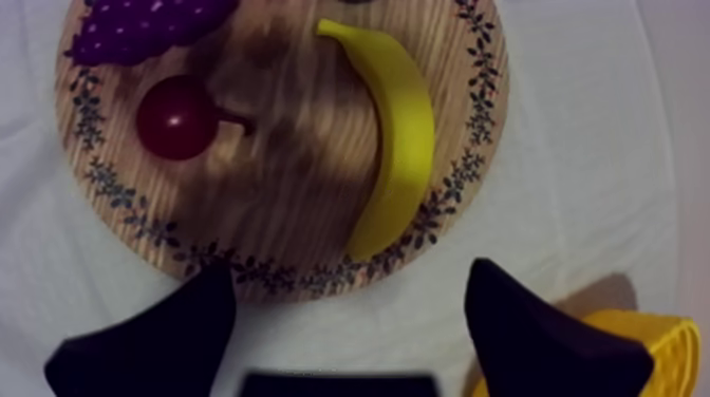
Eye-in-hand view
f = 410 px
From this vantage point, how far off is pixel (x=141, y=82)?
(A) 15 inches
(B) 26 inches
(C) 9 inches
C
From this vantage point, how far off is pixel (x=262, y=230)?
(A) 10 inches
(B) 18 inches
(C) 32 inches
A
From this vantage point, how far off is pixel (x=258, y=24)?
(A) 4 inches
(B) 20 inches
(C) 9 inches
(D) 43 inches
C
From this vantage point, how far off is pixel (x=261, y=316)?
(A) 6 inches
(B) 10 inches
B
From this vantage point, how far off is pixel (x=134, y=213)?
(A) 9 inches
(B) 4 inches
A
